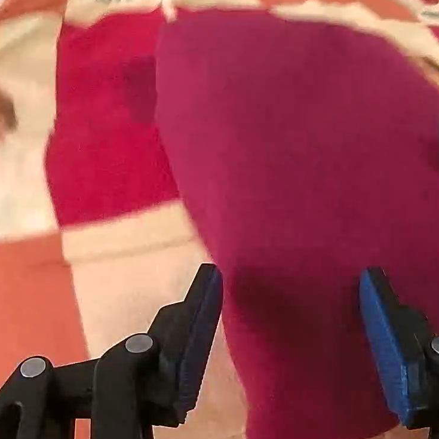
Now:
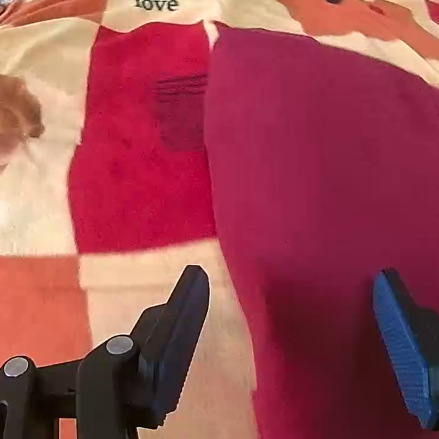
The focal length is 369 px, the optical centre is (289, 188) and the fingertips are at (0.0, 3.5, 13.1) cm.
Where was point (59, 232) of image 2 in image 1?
[40, 212]
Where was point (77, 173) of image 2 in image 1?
[54, 157]
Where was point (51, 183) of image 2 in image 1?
[29, 169]
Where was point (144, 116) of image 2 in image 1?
[113, 97]
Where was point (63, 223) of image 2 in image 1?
[43, 204]
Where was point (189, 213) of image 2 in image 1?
[161, 179]
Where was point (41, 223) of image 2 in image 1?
[23, 207]
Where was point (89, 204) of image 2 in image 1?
[67, 183]
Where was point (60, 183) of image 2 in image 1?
[37, 168]
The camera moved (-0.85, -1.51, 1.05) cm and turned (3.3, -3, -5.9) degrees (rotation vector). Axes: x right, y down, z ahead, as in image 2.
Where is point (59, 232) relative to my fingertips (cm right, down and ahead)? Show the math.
In image 1: (40, 212)
Lens distortion: too large to triangulate
Estimated depth ≈ 18.6 cm
Right of the camera ≈ -13.6 cm
Down from the camera ≈ 2.6 cm
Offset = (right, down, depth) - fingertips = (-13.6, 2.6, 18.6) - (0.0, 3.5, 13.1) = (-13.6, -0.9, 5.5) cm
If I closed now, would that point be between the fingertips? no
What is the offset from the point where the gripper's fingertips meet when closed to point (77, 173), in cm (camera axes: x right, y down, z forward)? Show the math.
In image 1: (54, 157)
Lens distortion: too large to triangulate
Estimated depth ≈ 20.3 cm
Right of the camera ≈ -13.2 cm
Down from the camera ≈ -1.0 cm
Offset = (right, down, depth) - fingertips = (-13.2, -1.0, 20.3) - (0.0, 3.5, 13.1) = (-13.2, -4.5, 7.2) cm
If I closed now, would that point be between the fingertips? no
